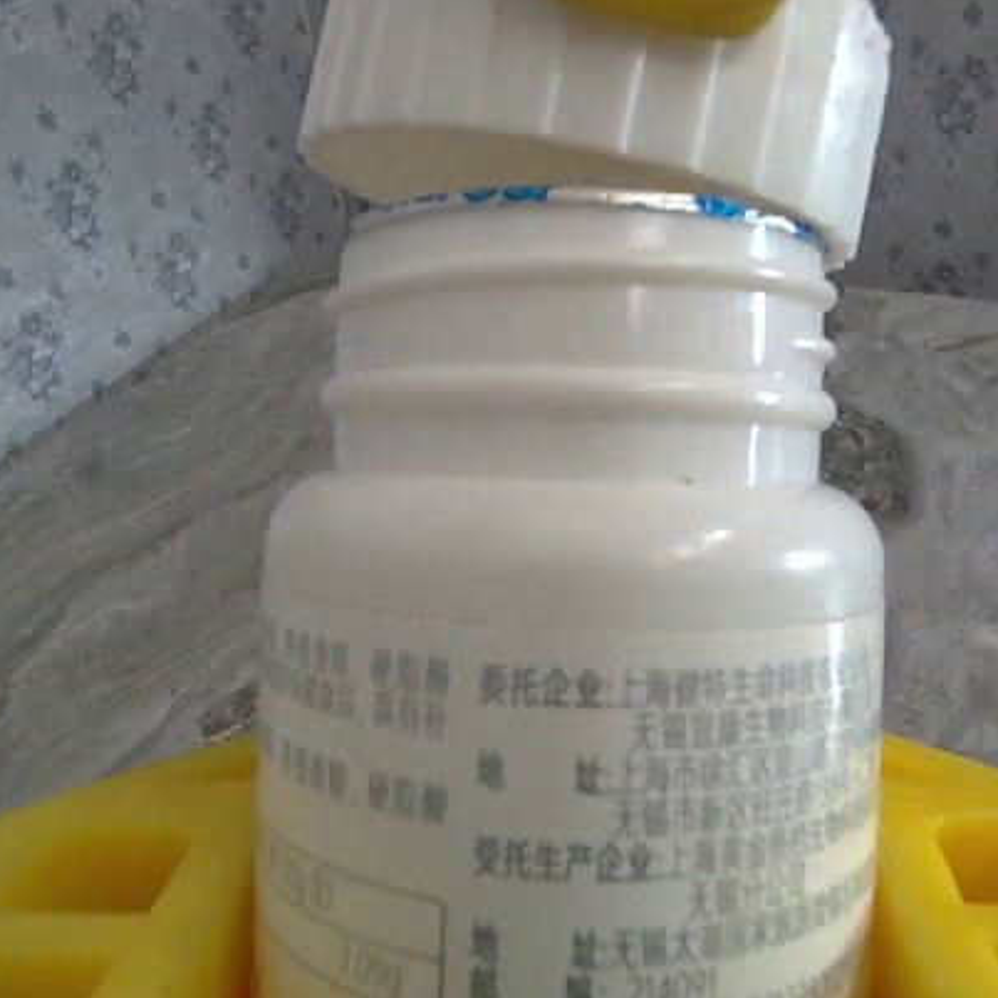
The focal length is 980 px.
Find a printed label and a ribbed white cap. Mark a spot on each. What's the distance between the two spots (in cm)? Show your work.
Printed label: at (513, 818), depth ~ 5.0 cm
Ribbed white cap: at (459, 78), depth ~ 5.6 cm
Gap in the image plane ~ 4.0 cm
Depth gap = 5.6 - 5.0 = 0.6 cm
Straight-line distance = sqrt(gap in the image plane**2 + depth gap**2) = sqrt(4.0**2 + 0.6**2) = 4.0 cm
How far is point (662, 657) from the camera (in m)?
0.05
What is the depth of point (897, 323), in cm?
54.5
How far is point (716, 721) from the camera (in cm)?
5.1
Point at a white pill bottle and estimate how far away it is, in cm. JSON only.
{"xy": [568, 707], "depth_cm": 5.0}
